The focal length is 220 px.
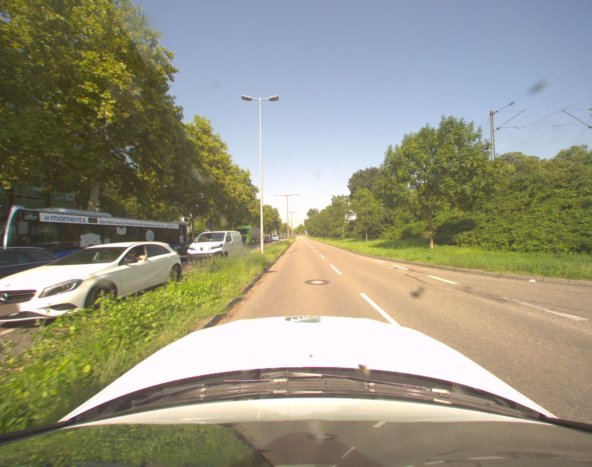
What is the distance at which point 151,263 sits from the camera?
6153mm

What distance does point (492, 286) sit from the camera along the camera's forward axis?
6535 millimetres

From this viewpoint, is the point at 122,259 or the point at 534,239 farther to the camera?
the point at 534,239

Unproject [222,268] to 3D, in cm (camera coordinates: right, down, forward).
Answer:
(-266, 124, 757)

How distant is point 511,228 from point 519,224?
418 mm

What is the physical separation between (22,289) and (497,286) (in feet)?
35.6

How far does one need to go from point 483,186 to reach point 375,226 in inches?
817

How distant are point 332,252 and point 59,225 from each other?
18237mm

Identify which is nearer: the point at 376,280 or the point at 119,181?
the point at 376,280

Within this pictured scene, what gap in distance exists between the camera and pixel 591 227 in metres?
9.91

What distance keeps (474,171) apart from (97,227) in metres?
19.6

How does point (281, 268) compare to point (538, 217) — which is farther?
point (538, 217)

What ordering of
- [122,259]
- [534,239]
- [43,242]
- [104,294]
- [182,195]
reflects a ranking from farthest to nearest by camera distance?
[182,195] → [534,239] → [43,242] → [122,259] → [104,294]

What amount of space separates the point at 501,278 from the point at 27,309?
491 inches

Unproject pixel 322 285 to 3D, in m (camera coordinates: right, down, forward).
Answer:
(0.71, 1.67, 7.02)

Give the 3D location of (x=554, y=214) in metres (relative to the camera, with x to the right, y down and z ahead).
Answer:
(14.03, -0.95, 12.24)

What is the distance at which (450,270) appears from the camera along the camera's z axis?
9528 mm

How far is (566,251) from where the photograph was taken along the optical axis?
964 cm

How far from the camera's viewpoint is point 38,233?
27.6 ft

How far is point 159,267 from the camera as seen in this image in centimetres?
643

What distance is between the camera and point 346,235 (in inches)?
2165

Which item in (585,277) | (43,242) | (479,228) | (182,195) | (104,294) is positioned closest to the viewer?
(104,294)

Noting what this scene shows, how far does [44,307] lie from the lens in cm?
378
